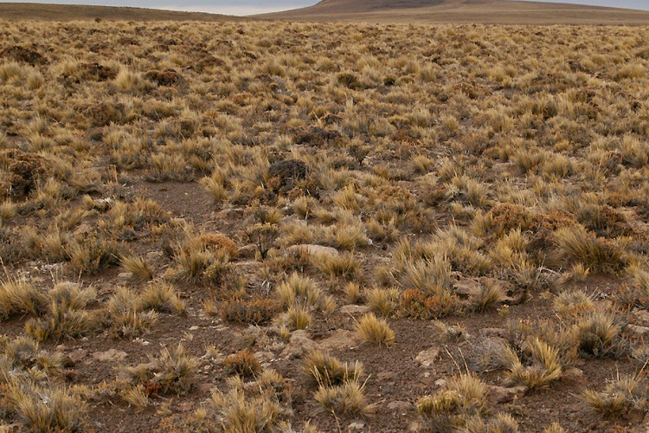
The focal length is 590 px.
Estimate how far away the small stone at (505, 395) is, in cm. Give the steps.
Edge pixels: (488, 393), (525, 393)
Real span ≈ 31.0 cm
Span in the image = 525 - 488 = 37 px
Depth = focal length · real span / span in the image = 590 · 31.0 / 37 = 494.3 cm
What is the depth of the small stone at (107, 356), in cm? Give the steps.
Edge pixels: (91, 355), (127, 355)
Real span ≈ 34.7 cm
Span in the image = 127 - 91 = 36 px
Depth = focal length · real span / span in the image = 590 · 34.7 / 36 = 568.7 cm
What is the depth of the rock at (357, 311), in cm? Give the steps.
Edge pixels: (339, 310), (371, 310)
Real span ≈ 35.6 cm
Span in the image = 371 - 339 = 32 px
Depth = focal length · real span / span in the image = 590 · 35.6 / 32 = 656.4 cm
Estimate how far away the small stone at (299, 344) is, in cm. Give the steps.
Edge pixels: (282, 352), (310, 336)
Real span ≈ 32.0 cm
Span in the image = √((310 - 282)² + (352 - 336)²) = 32 px
Depth = focal length · real span / span in the image = 590 · 32.0 / 32 = 590.0 cm
